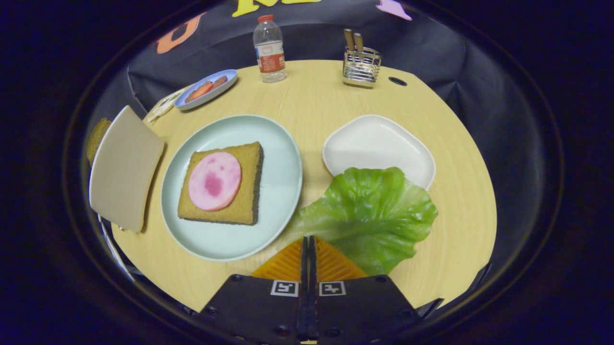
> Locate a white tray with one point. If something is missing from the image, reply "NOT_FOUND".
379,143
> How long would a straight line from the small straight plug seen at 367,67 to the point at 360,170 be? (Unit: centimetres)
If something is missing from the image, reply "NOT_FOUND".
NOT_FOUND
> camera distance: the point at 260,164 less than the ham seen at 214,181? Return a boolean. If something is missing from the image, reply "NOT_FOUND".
False
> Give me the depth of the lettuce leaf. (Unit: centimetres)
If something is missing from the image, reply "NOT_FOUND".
About 14.4 cm.
